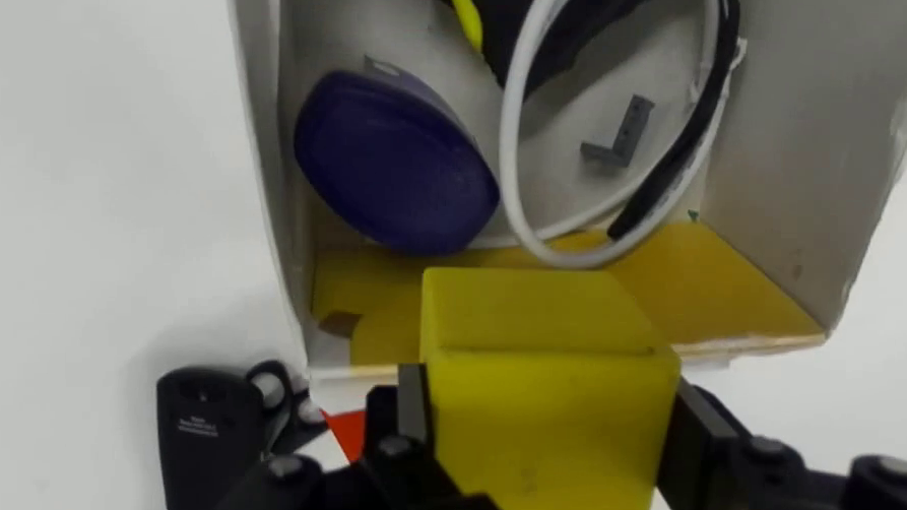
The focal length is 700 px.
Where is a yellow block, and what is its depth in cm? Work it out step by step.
Pixel: (544, 463)
Edges: (432, 405), (670, 412)
Size in the image = sqrt((670 - 432)^2 + (412 - 405)^2) = 238 px
Physical size ≈ 5.0 cm
Distance from the camera = focal length * physical size / size in the image = 700 * 5.0 / 238 = 14.7 cm
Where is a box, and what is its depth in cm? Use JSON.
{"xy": [839, 148], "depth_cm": 22.3}
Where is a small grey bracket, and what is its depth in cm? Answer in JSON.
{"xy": [621, 138], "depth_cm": 28.4}
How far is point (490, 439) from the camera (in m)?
0.148
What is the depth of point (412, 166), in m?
0.220
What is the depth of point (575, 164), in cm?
29.2
